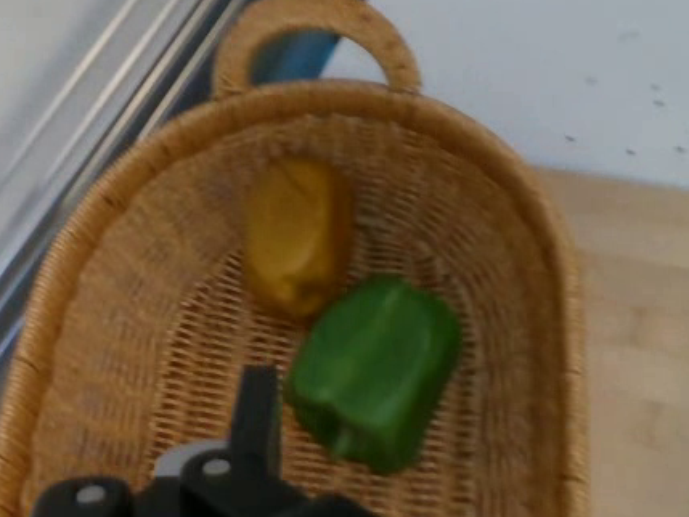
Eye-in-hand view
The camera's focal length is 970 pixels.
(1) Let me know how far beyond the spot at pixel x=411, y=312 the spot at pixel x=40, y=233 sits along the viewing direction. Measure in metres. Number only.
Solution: 0.187
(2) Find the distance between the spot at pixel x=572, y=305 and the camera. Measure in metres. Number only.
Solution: 0.426
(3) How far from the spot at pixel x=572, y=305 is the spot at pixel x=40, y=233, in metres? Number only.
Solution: 0.366
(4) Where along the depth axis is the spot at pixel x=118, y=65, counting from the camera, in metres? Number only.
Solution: 0.687
